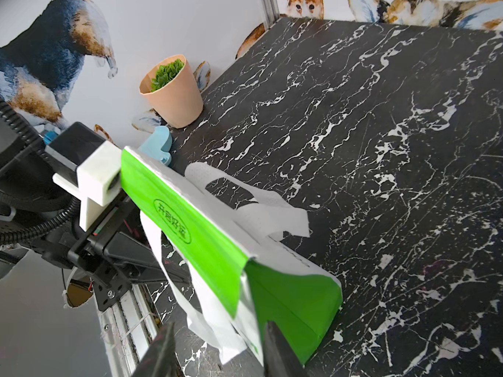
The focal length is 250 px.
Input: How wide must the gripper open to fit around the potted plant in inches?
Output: 4.7 in wide.
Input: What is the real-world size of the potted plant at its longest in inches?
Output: Looks like 6.6 in.
